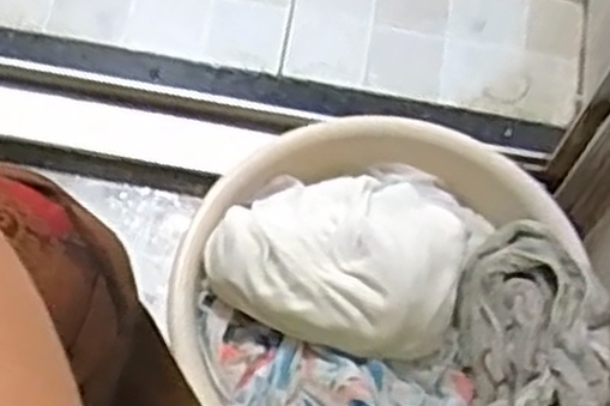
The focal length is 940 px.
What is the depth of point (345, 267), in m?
0.65
